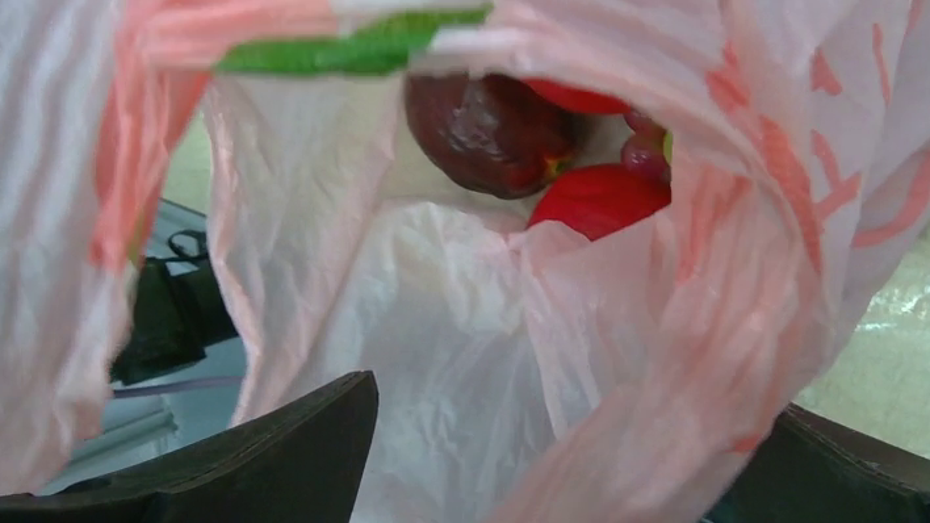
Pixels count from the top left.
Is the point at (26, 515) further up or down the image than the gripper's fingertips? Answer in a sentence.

The point at (26, 515) is further down in the image.

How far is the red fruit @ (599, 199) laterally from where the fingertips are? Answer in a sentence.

It's 0.023 meters right.

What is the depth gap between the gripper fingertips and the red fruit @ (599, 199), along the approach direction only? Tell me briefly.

The red fruit @ (599, 199): 0.095 meters.

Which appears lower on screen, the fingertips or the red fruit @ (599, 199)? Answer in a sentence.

The fingertips are lower in the shot.

